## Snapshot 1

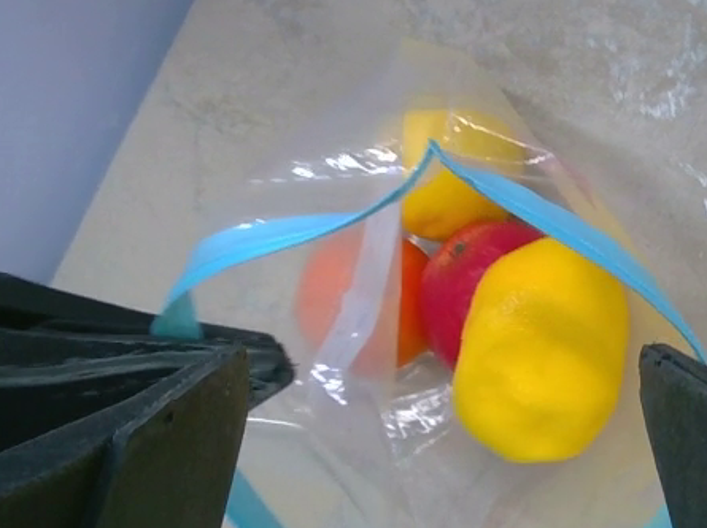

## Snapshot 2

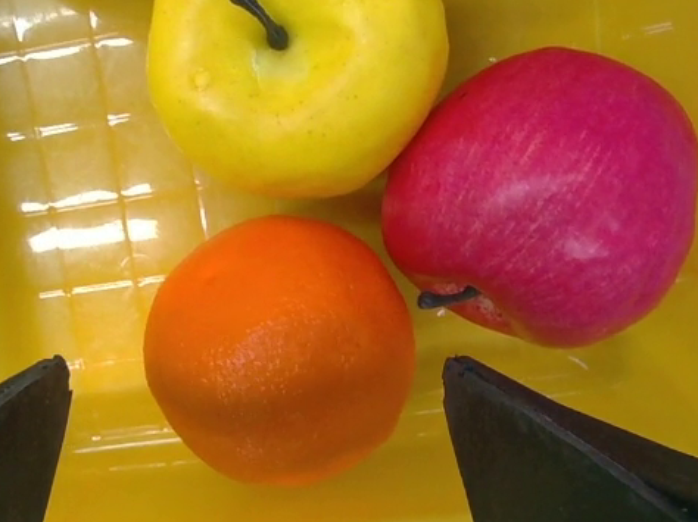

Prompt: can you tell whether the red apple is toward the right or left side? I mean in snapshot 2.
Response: right

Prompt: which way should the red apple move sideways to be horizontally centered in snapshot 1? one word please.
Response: left

